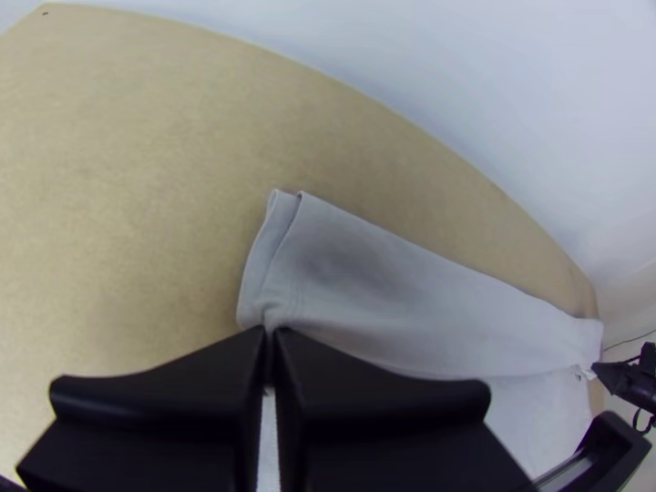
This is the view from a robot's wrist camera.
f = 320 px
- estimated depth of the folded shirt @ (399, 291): 20.4 centimetres
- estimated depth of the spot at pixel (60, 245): 11.0 centimetres
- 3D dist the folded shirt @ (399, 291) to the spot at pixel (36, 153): 24.1 centimetres
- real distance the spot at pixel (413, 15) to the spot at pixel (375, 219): 19.9 centimetres
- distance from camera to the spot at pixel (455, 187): 31.1 centimetres
